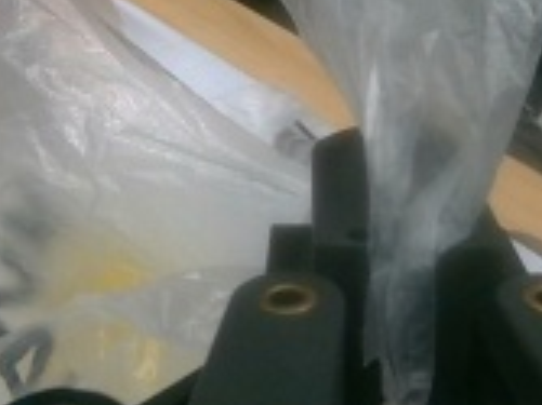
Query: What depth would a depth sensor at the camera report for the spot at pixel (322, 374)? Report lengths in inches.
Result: about 2.5 inches
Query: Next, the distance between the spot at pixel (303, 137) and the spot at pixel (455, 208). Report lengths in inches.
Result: about 13.5 inches
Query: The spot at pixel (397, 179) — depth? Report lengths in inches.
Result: about 3.5 inches
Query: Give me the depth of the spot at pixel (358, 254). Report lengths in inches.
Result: about 3.2 inches
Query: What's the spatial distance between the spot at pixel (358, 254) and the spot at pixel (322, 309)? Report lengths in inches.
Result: about 0.4 inches
